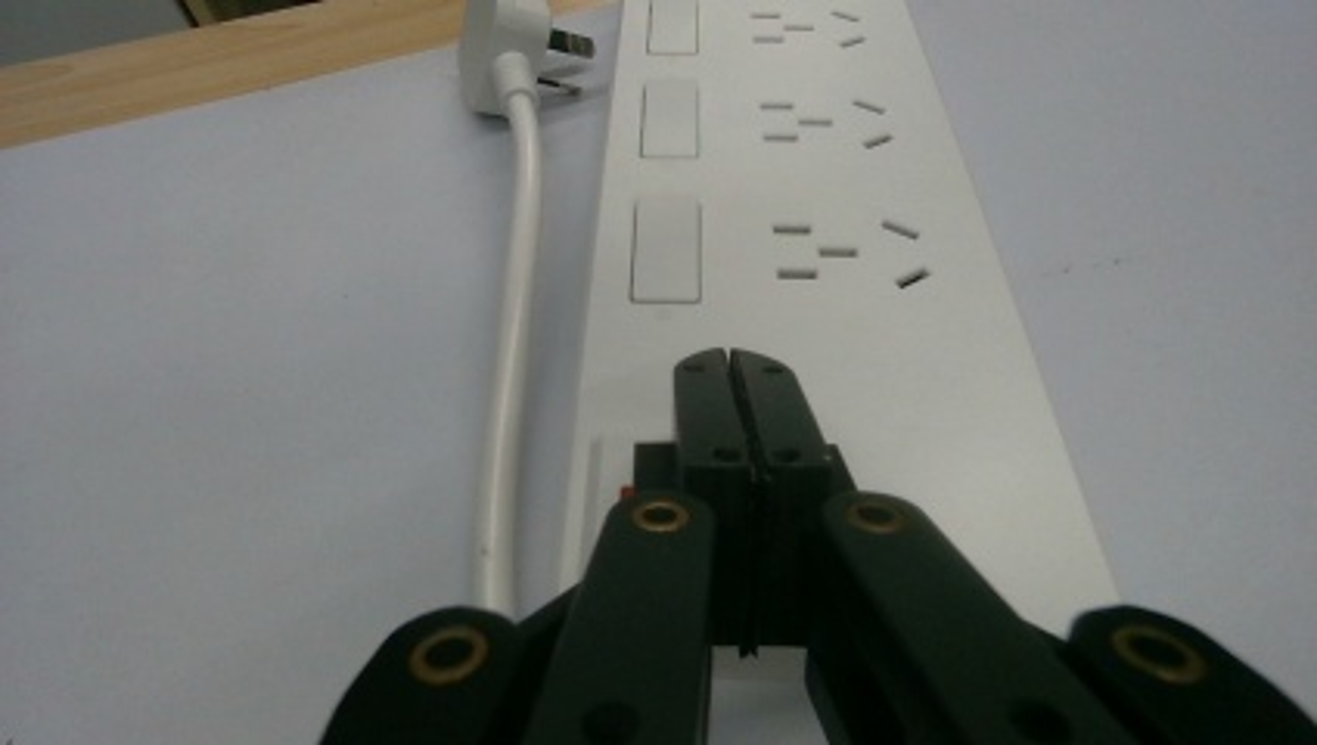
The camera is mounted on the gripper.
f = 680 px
To bring the plug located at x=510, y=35 to the power strip, should the robot move it toward the left or the right side of the image?
=> right
With respect to the power strip located at x=793, y=243, what is the relative position of the switch located at x=666, y=252 along the camera's left/right, up/down and forward/back axes? Give it in centimetres. Count right and down and forward as positive.
=> [-2.7, 0.2, -0.2]
The plug remains still. In the picture, must the switch travel down or up to get to it?
=> up
